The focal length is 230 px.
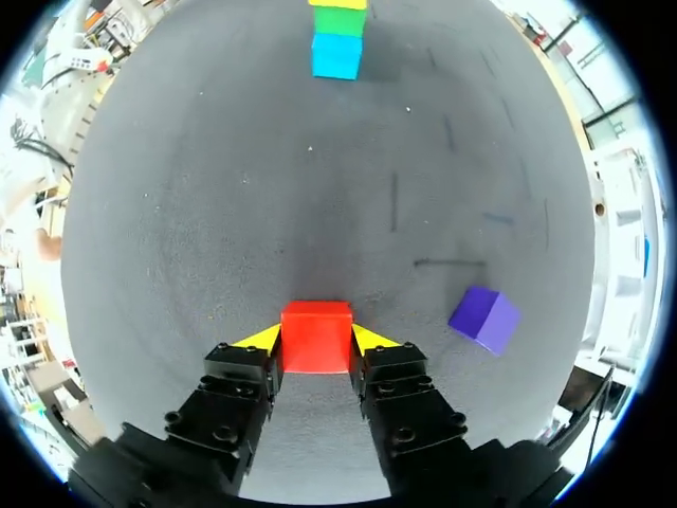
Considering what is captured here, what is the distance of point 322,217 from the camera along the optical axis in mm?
122

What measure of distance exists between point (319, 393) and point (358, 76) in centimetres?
21.6

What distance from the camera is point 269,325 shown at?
0.121m

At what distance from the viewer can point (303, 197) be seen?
0.122 m

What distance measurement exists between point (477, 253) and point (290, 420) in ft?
0.560

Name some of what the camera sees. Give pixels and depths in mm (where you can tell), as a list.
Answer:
- loose red cube [315, 337]: 91 mm
- pyramid [340, 41]
- purple cube [482, 318]: 93 mm

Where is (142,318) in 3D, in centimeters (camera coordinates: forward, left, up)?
(12.2, 13.8, -5.4)

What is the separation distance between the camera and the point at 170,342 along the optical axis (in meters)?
0.122

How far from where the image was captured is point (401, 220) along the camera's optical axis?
4.79 inches

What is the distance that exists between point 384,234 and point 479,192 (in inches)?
3.08

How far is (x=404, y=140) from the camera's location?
12.3cm

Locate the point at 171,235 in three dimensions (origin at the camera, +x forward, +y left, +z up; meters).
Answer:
(0.123, 0.100, 0.007)

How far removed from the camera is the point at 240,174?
4.84 inches

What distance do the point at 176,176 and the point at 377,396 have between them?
16.6 centimetres

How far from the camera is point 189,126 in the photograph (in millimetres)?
124
